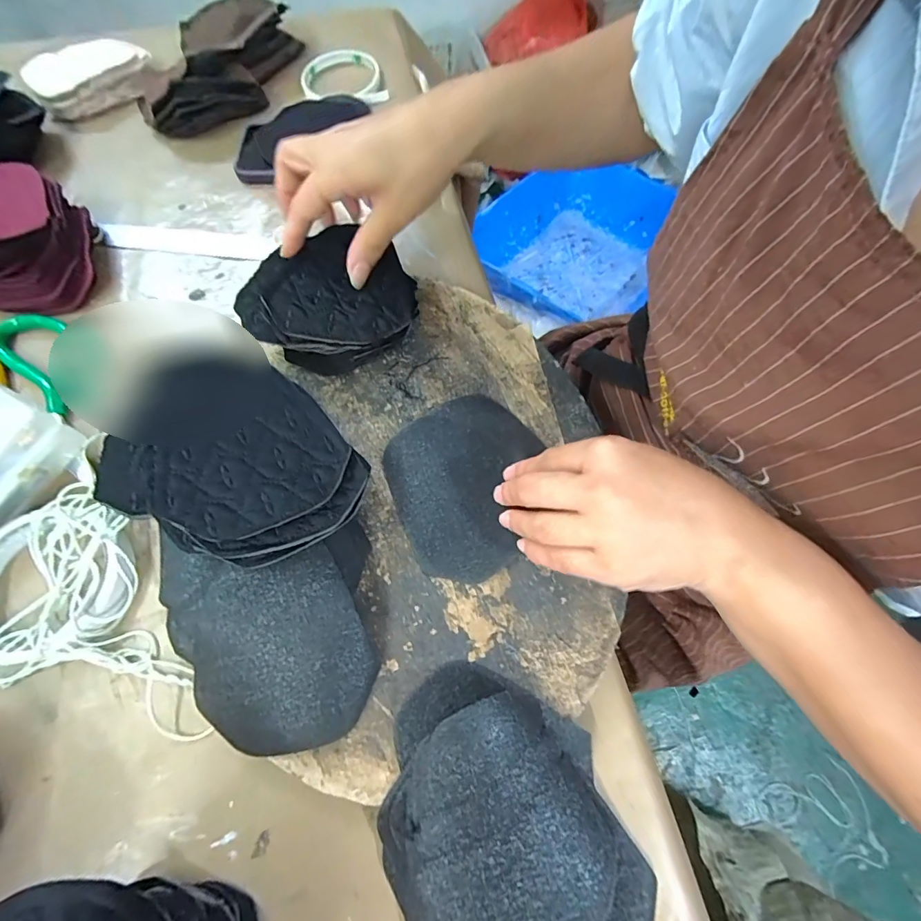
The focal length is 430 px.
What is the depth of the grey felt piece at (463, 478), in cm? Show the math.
Edge pixels: (466, 395), (466, 584)
Real span ≈ 12.4 cm
Span in the image = 584 − 395 = 189 px
Distance from the camera = focal length × real span / span in the image = 430 × 12.4 / 189 = 28.2 cm
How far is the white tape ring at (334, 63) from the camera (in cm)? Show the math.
Edge pixels: (300, 83), (388, 91)
Real span ≈ 9.9 cm
Span in the image = √((388 − 300)² + (91 − 83)²) = 88 px
Distance from the camera = focal length × real span / span in the image = 430 × 9.9 / 88 = 48.4 cm
